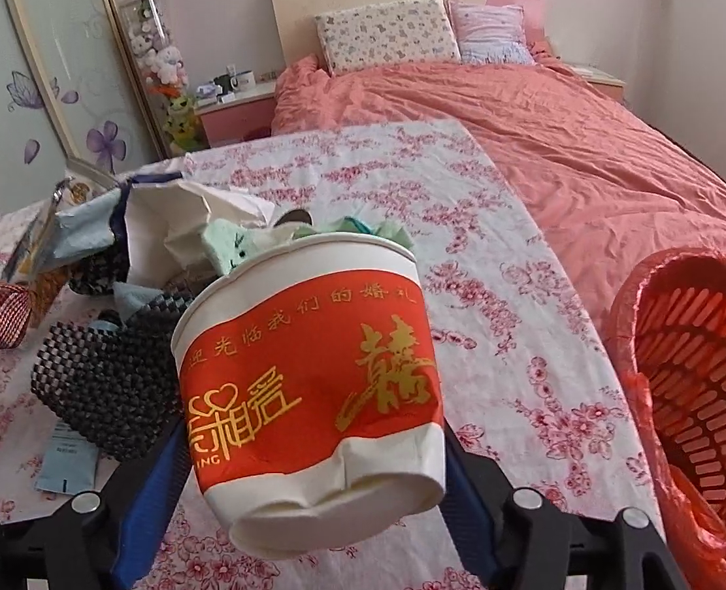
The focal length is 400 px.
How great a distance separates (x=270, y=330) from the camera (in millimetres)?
97

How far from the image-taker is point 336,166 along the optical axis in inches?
13.83

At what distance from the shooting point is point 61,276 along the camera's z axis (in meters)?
0.223

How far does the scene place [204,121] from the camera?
5.660ft

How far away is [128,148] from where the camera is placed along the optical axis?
68.55 inches

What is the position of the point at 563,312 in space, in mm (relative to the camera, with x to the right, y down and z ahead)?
(111, 8, 202)

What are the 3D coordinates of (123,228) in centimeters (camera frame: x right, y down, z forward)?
(-13.9, -4.2, 20.5)

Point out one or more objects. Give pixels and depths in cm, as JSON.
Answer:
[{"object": "dented red paper cup", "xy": [310, 377], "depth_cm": 8.6}]

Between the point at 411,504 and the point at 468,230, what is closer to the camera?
the point at 411,504

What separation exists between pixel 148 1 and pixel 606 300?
2.224 m

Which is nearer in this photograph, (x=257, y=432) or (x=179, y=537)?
(x=257, y=432)

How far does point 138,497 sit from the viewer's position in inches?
2.47

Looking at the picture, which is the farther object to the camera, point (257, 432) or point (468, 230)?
point (468, 230)

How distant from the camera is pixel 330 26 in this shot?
1.612 m

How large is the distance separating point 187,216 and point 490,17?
2153mm

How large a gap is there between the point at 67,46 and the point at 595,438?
2065 mm

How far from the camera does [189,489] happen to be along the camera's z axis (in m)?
0.146

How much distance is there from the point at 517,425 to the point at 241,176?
31.7 centimetres
